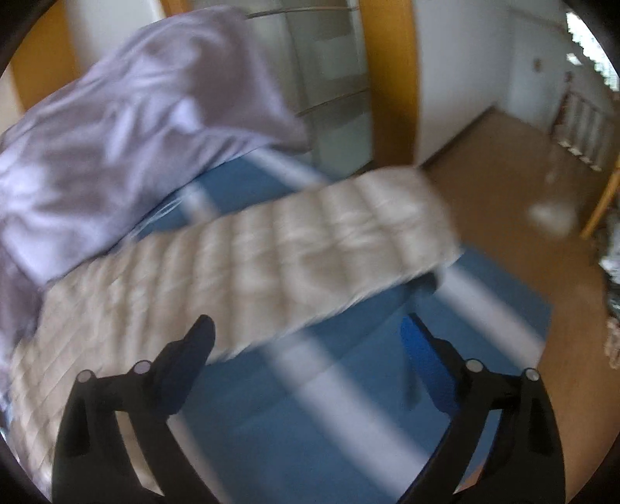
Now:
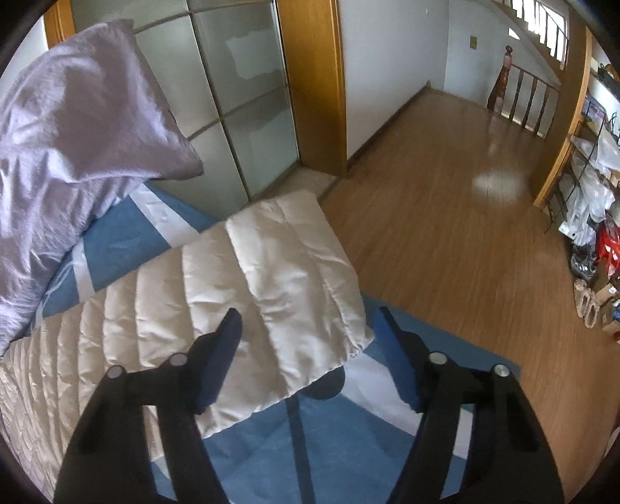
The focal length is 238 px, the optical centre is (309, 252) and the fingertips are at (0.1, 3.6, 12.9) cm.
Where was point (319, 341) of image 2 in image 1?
[436, 239]
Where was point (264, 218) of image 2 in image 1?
[388, 177]
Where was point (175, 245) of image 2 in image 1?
[306, 189]
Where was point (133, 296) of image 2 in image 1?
[276, 216]
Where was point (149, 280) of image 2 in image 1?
[294, 205]
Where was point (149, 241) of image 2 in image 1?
[275, 186]
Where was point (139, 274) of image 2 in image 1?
[284, 200]
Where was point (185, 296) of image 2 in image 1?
[328, 218]
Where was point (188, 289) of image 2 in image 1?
[333, 212]
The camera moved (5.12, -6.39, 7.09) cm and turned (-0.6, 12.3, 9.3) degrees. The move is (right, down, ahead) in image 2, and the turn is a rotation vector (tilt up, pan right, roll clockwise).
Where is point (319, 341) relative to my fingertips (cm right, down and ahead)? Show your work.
Match in image 1: (436, 239)
Lens distortion: noticeable, but triangulation still works here
Corrected for the turn = (436, 239) rotated by (0.6, -12.3, -9.3) degrees = (373, 223)
Shift in y = 223 - 341 = -118 px
Pixels from centre = 223 - 252 = -29 px
Depth = (focal length · move down - pixels from centre · move ahead) / shift = (238 · (-6.39) - (-29) · 7.09) / (-118) = (-1520.82 - (-205.61)) / (-118) = -1315.21 / (-118) = 11.1 cm
Right of the camera ≈ 0.5 cm
Down from the camera ≈ 4.4 cm
From the fingertips = (right, down, depth) - fingertips = (0.5, 4.4, 11.1) - (0.1, 3.6, 12.9) = (0.4, 0.8, -1.8) cm
If I closed now, would that point be between the fingertips? yes
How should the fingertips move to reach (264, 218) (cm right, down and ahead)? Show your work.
Match in image 1: (388, 177)
Lens distortion: too large to triangulate
Depth ≈ 15.8 cm
Right of the camera = (x - centre x) · depth / focal length = (264 - 309) · 15.8 / 238 = -3.0 cm
Down from the camera = (y - centre y) · depth / focal length = (218 - 252) · 15.8 / 238 = -2.3 cm
From the fingertips = (right, down, depth) - fingertips = (-3.0, -2.3, 15.8) - (0.1, 3.6, 12.9) = (-3.1, -5.9, 2.9) cm
If I closed now, would that point be between the fingertips? no
